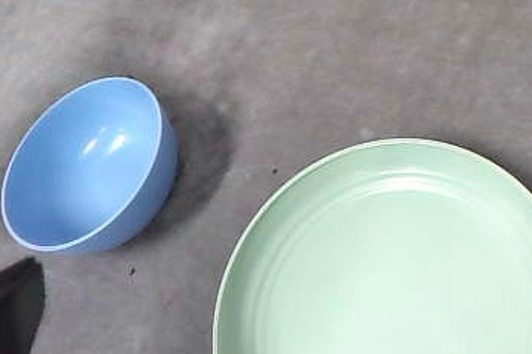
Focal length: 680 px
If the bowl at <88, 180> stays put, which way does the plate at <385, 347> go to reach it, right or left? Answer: left
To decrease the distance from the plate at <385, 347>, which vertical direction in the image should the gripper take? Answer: down
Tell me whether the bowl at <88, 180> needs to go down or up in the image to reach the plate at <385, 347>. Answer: down
